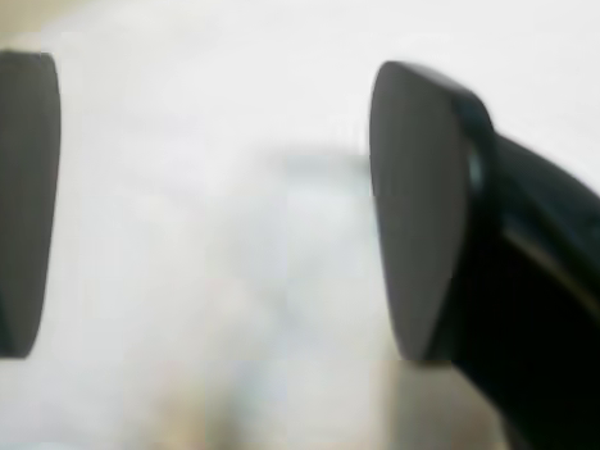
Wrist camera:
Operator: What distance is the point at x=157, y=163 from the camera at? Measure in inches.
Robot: It's about 13.6 in away.
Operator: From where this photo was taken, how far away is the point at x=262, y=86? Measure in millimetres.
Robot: The depth is 313 mm.
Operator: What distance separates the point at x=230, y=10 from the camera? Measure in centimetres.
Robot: Approximately 34.1 cm.
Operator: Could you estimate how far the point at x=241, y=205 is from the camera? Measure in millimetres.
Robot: I'd estimate 301 mm.
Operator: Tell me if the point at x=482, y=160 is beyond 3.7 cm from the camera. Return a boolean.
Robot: True
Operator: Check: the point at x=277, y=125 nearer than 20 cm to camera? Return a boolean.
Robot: False
